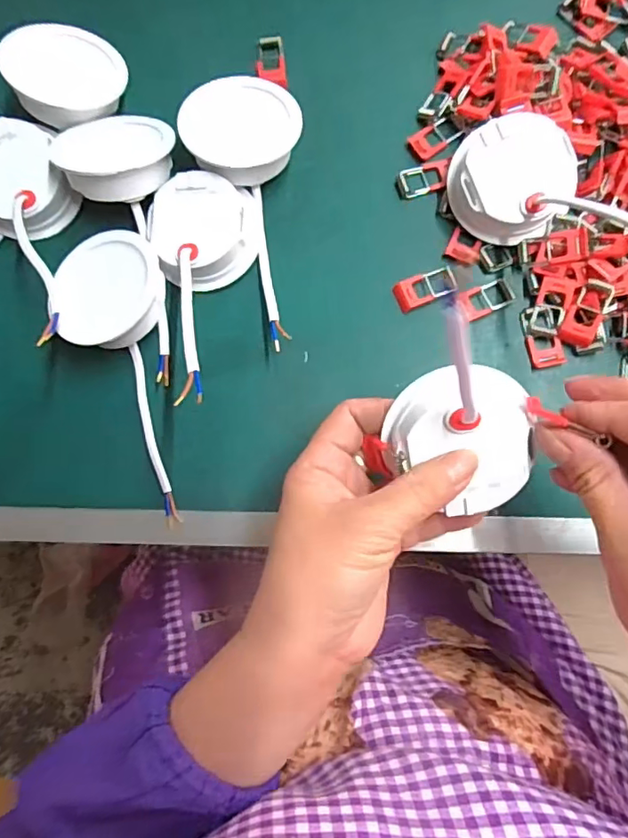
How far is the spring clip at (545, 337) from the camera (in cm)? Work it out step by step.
Opposite edges: (539, 305), (551, 368)
Actual span ≈ 3.7 cm
Apparent span = √((551 − 539)² + (368 − 305)²) = 64 px
Focal length ≈ 550 px
Depth = focal length × actual span / apparent span = 550 × 3.7 / 64 = 31.8 cm
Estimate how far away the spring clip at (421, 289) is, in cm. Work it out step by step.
Opposite edges: (395, 300), (454, 277)
Actual span ≈ 3.8 cm
Apparent span = √((454 − 395)² + (300 − 277)²) = 63 px
Depth = focal length × actual span / apparent span = 550 × 3.8 / 63 = 33.2 cm
